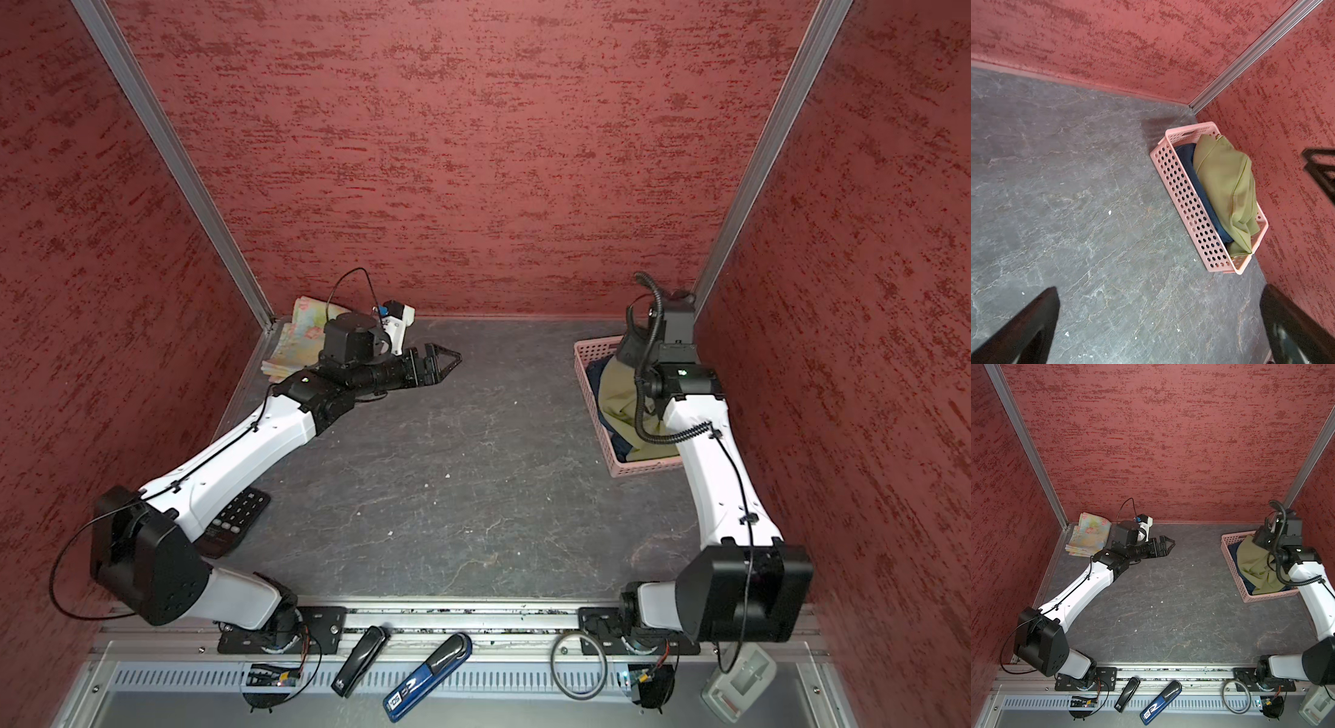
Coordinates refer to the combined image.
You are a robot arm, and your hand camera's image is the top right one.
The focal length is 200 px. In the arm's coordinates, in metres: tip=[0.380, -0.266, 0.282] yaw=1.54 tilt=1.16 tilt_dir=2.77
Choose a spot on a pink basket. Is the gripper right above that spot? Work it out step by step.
Pink basket: at (1185, 201)
Going straight down, the gripper lands at: (1036, 313)
Gap right in the image ≈ 0.249 m
Gap up in the image ≈ 0.213 m
Image right, in the arm's axes = (cos(yaw), sin(yaw)) = (cos(1.54), sin(1.54)) = (0.031, 1.000)
Image up, in the arm's axes = (-sin(yaw), cos(yaw)) = (-1.000, 0.031)
Move = gap right × image right + gap up × image up = 0.249 × (0.031, 1.000) + 0.213 × (-1.000, 0.031) = (-0.205, 0.256) m
Goal = tip + move = (0.380, -0.266) + (-0.205, 0.256) = (0.175, -0.010) m
Distance to move = √((-0.205)² + 0.256²) = 0.328 m
Lined up (within 0.02 m)? 0.328 ≥ 0.02, so no
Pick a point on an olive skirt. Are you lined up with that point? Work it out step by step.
Olive skirt: at (1226, 189)
Going straight down, the gripper lands at: (1036, 313)
Gap right in the image ≈ 0.282 m
Gap up in the image ≈ 0.216 m
Image right, in the arm's axes = (cos(yaw), sin(yaw)) = (cos(1.54), sin(1.54)) = (0.031, 1.000)
Image up, in the arm's axes = (-sin(yaw), cos(yaw)) = (-1.000, 0.031)
Move = gap right × image right + gap up × image up = 0.282 × (0.031, 1.000) + 0.216 × (-1.000, 0.031) = (-0.207, 0.289) m
Goal = tip + move = (0.380, -0.266) + (-0.207, 0.289) = (0.173, 0.023) m
Distance to move = √((-0.207)² + 0.289²) = 0.355 m
Lined up (within 0.02 m)? 0.355 ≥ 0.02, so no
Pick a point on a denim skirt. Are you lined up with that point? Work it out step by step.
Denim skirt: at (1185, 154)
Going straight down, the gripper lands at: (1036, 313)
Gap right in the image ≈ 0.219 m
Gap up in the image ≈ 0.308 m
Image right, in the arm's axes = (cos(yaw), sin(yaw)) = (cos(1.54), sin(1.54)) = (0.031, 1.000)
Image up, in the arm's axes = (-sin(yaw), cos(yaw)) = (-1.000, 0.031)
Move = gap right × image right + gap up × image up = 0.219 × (0.031, 1.000) + 0.308 × (-1.000, 0.031) = (-0.301, 0.229) m
Goal = tip + move = (0.380, -0.266) + (-0.301, 0.229) = (0.079, -0.037) m
Distance to move = √((-0.301)² + 0.229²) = 0.378 m
Lined up (within 0.02 m)? 0.378 ≥ 0.02, so no
